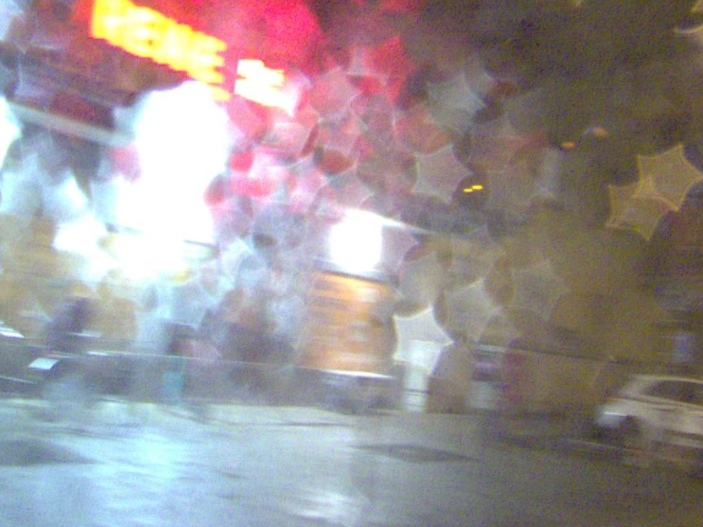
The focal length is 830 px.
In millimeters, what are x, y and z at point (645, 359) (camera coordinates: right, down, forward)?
(9093, 3010, 28654)

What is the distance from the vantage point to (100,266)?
11.2m

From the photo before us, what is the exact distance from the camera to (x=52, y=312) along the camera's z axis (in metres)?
10.5

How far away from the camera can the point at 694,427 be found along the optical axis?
17.9 m

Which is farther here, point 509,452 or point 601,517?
point 509,452

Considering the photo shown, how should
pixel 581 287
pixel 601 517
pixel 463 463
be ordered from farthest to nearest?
pixel 581 287 → pixel 463 463 → pixel 601 517

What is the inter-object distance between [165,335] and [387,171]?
5112 mm

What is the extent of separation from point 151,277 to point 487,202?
10.0m

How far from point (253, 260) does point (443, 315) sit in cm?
627

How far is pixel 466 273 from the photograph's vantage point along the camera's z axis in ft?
63.8

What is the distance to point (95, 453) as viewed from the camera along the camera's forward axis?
785 centimetres

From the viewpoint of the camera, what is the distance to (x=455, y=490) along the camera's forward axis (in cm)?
930

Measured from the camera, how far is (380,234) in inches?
648

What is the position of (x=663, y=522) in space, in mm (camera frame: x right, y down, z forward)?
(3281, 2699, 9645)

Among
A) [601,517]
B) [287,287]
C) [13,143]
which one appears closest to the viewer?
[601,517]

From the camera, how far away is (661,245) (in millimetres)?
29640

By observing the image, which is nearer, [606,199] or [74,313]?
[74,313]

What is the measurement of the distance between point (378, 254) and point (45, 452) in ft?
30.4

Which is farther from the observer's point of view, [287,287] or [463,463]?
[287,287]

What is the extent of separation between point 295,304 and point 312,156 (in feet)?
8.48

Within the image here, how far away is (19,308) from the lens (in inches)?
400

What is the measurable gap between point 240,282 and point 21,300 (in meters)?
4.05

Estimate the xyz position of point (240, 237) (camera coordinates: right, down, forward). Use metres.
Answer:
(-1.78, -0.41, 13.37)
